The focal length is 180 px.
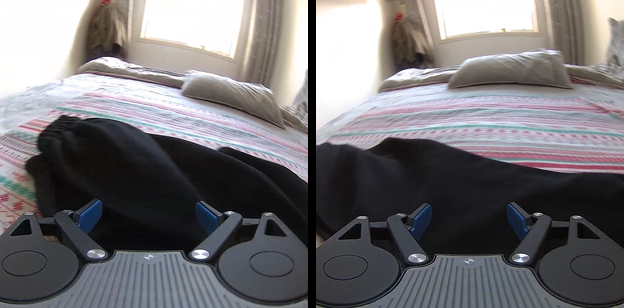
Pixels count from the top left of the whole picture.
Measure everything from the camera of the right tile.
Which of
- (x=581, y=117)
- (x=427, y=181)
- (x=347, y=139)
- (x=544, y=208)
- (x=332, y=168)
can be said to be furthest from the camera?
(x=347, y=139)

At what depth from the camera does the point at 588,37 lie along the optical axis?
1.587 meters

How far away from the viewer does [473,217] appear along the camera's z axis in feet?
0.644

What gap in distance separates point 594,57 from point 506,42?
1.225m

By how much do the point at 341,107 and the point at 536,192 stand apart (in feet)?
6.574

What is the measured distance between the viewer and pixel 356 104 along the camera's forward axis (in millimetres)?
1686

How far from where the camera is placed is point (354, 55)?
1.517 metres

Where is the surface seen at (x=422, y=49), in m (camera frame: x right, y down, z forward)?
(-0.654, -1.454, 2.097)

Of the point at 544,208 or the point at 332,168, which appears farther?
the point at 332,168

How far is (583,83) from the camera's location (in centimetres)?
83.2

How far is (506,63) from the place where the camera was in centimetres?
82.3

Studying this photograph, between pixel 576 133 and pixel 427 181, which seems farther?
pixel 576 133

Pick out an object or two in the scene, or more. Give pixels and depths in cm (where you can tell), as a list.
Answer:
- pants (469, 185): 23.9 cm
- beige pillow (512, 69): 80.4 cm
- bright window (488, 16)

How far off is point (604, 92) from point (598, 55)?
1.465 m

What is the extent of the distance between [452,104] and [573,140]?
432 mm

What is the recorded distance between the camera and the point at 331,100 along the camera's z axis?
1.321 metres

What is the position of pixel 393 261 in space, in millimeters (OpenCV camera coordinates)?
(-27, 38, 50)

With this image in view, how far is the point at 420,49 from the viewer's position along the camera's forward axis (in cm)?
205.6
